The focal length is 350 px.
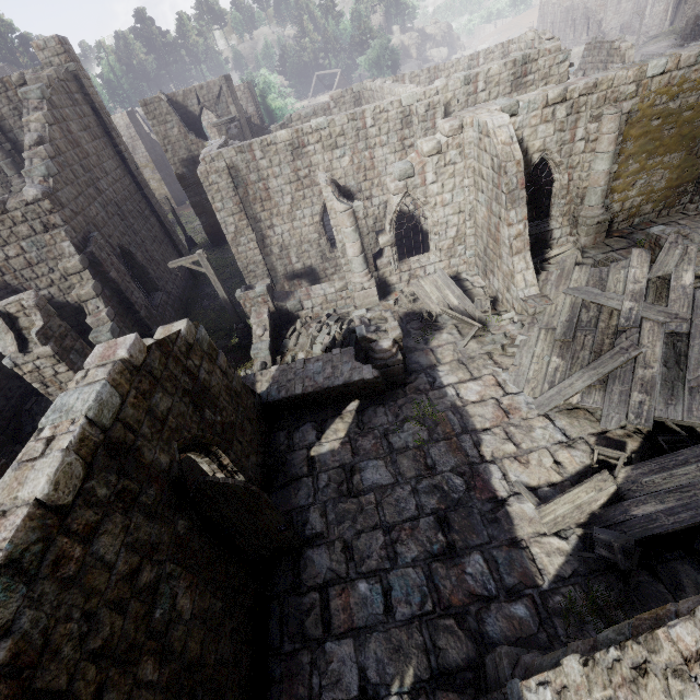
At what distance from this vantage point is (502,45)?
880 inches

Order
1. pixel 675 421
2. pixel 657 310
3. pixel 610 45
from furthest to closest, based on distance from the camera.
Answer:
pixel 610 45 > pixel 657 310 > pixel 675 421

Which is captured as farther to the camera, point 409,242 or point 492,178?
point 409,242

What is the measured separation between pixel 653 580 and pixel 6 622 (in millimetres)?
9655

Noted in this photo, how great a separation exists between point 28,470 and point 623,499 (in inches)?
406

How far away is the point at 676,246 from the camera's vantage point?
33.1ft

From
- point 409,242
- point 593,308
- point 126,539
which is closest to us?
point 126,539

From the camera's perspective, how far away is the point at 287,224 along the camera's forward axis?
17.2m

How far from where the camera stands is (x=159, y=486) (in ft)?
18.3

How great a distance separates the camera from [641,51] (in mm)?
50062

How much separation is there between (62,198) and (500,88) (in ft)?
60.6

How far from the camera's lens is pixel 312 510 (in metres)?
9.21

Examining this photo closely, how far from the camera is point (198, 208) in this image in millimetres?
28625

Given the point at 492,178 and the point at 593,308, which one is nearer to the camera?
the point at 593,308

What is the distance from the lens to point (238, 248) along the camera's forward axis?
17.2 metres

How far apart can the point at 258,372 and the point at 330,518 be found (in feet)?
18.4

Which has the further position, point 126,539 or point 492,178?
point 492,178

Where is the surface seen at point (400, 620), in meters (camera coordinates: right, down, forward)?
(1.02, 5.41, 7.00)

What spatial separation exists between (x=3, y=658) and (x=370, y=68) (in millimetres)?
88167

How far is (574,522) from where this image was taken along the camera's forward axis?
759 cm

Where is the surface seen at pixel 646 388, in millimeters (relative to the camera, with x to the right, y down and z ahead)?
(7411, 969, 8734)

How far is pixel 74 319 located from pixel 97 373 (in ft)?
42.7

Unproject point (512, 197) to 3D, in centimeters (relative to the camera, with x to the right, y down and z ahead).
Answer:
(523, -491, 1127)
